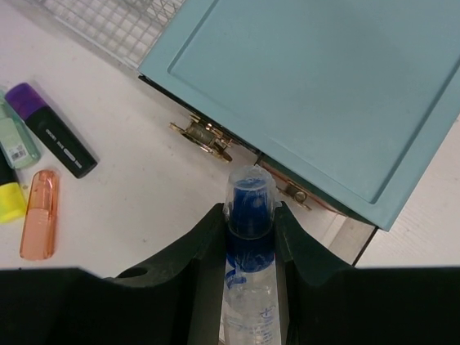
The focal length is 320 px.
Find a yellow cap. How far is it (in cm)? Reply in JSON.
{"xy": [11, 198], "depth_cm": 30.0}
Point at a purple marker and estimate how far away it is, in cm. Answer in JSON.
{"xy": [24, 100], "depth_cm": 30.3}
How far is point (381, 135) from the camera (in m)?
0.177
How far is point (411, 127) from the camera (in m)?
0.177
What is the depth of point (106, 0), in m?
0.326
